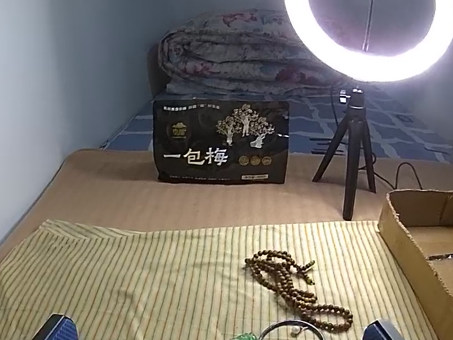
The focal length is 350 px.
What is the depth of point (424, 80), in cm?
156.6
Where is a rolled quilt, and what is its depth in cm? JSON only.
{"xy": [232, 52], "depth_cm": 115.9}
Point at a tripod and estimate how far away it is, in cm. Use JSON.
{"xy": [369, 7], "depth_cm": 39.4}
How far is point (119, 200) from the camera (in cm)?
57.9
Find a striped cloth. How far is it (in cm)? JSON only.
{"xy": [124, 294], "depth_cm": 39.3}
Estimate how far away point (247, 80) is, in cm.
121.6
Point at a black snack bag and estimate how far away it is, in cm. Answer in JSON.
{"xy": [222, 142], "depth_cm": 59.3}
